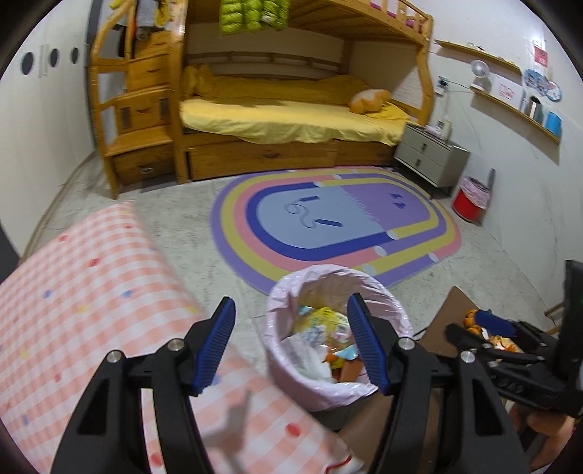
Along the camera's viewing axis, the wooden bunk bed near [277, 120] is 1.09 m out.
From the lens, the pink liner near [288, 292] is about 0.40 m away.
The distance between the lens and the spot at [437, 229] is 1.11 m.
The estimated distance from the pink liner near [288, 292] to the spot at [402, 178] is 1.57 m.
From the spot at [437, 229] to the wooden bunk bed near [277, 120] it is 1.10 m.
